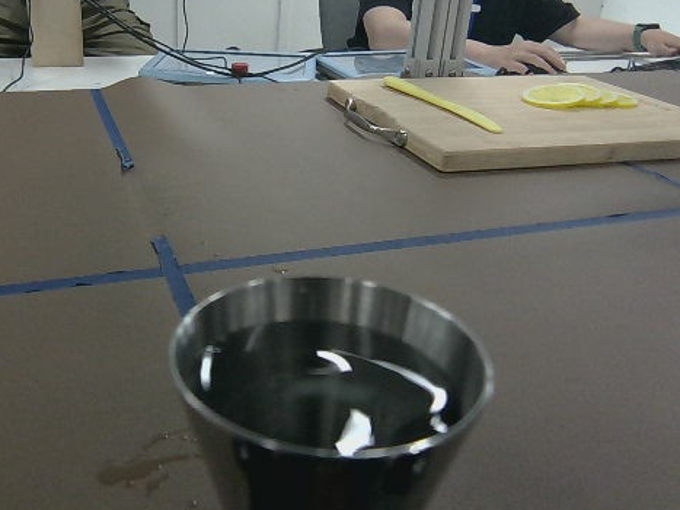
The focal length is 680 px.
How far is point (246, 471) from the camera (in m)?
0.166
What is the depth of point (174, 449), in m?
0.243
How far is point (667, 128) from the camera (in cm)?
60.3
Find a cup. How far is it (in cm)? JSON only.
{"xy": [332, 394], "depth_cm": 21.4}
